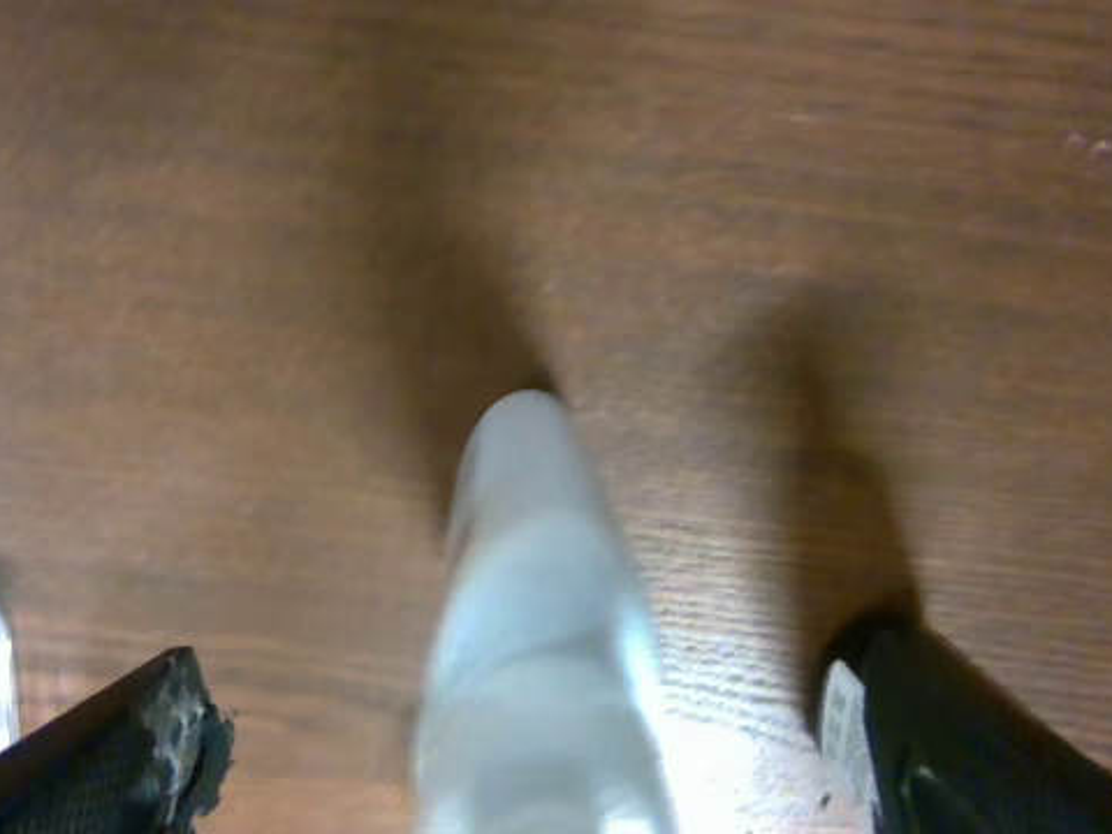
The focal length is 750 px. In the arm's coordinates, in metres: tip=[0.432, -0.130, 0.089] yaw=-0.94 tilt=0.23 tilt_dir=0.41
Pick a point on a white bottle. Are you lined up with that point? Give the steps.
White bottle: pixel (536, 744)
Going straight down, the gripper lands at: (503, 690)
Gap right in the image ≈ 0.003 m
Gap up in the image ≈ -0.004 m
Image right, in the arm's axes = (cos(yaw), sin(yaw)) = (cos(-0.94), sin(-0.94)) = (0.590, -0.808)
Image up, in the arm's axes = (-sin(yaw), cos(yaw)) = (0.808, 0.590)
Move = gap right · image right + gap up · image up = 0.003 · (0.590, -0.808) + (-0.004) · (0.808, 0.590) = (-0.001, -0.005) m
Goal = tip + move = (0.432, -0.130) + (-0.001, -0.005) = (0.431, -0.135) m
Length of the move = √((-0.001)² + (-0.005)²) = 0.005 m
Lined up (within 0.02 m)? 0.005 < 0.02, so yes
